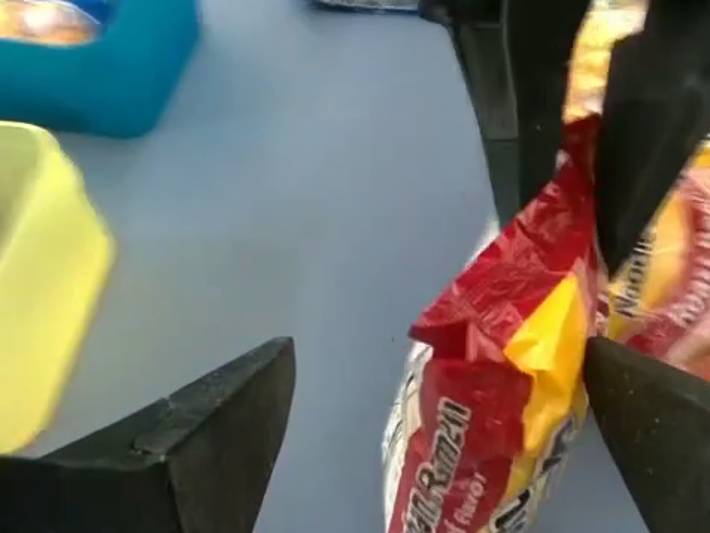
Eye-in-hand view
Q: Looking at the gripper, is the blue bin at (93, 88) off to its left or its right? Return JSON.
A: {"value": "left"}
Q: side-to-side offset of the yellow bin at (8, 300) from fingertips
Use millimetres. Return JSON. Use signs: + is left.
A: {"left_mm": 148}
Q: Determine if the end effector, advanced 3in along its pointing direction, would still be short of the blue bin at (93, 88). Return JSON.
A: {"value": true}
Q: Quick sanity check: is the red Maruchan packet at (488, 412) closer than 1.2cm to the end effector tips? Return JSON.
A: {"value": false}
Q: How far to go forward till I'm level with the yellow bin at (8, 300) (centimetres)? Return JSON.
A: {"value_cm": 5.8}
